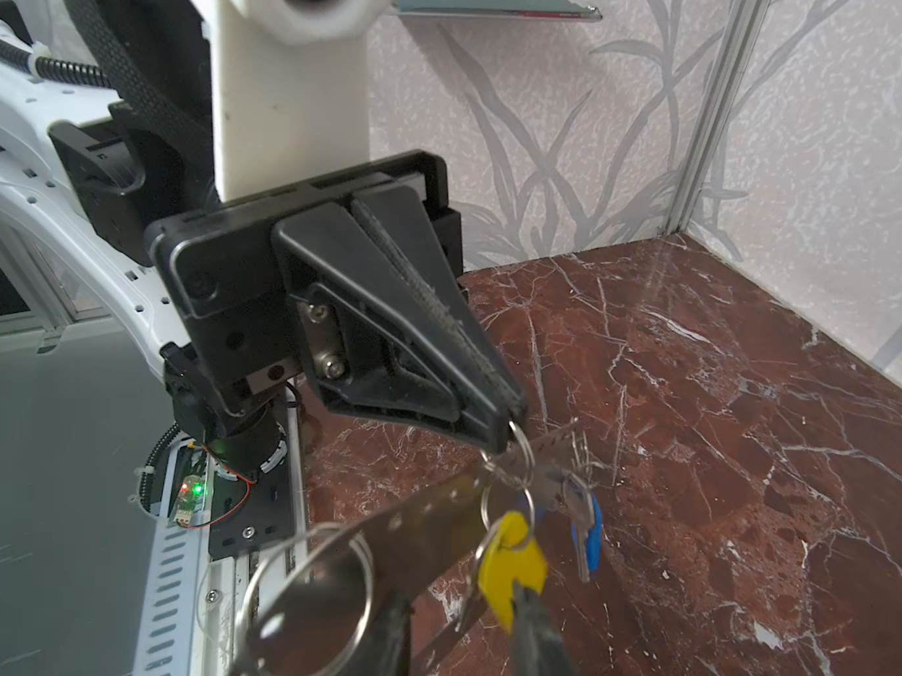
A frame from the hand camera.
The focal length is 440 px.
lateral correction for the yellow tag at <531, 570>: right
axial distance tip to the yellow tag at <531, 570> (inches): 0.7
